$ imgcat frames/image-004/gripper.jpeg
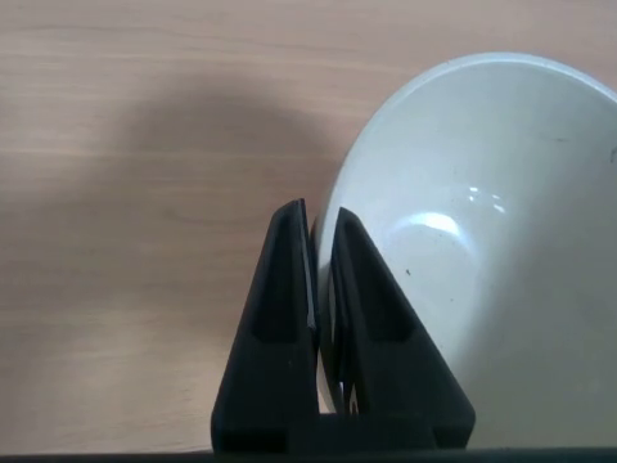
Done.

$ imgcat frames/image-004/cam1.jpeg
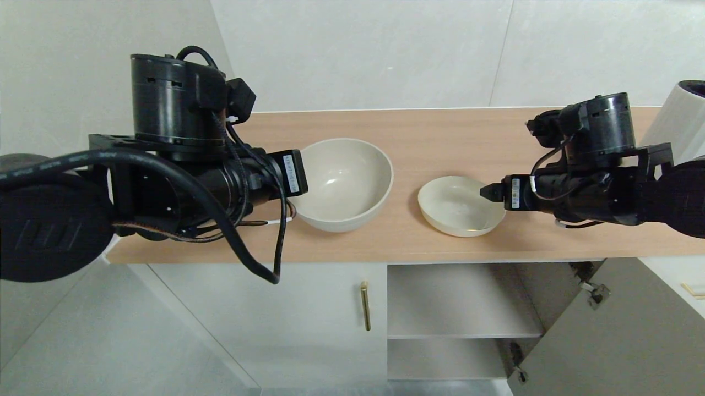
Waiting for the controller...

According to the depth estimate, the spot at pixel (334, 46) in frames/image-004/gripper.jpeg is 267 mm from the camera.
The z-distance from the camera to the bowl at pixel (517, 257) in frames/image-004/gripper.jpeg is 168 mm.
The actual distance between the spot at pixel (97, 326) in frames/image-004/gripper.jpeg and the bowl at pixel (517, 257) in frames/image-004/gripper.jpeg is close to 168 mm.
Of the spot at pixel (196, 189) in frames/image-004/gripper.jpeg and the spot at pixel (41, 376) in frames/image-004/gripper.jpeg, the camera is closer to the spot at pixel (41, 376) in frames/image-004/gripper.jpeg.
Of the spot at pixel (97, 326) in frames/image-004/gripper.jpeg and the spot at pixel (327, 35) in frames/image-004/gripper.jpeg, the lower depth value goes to the spot at pixel (97, 326) in frames/image-004/gripper.jpeg.
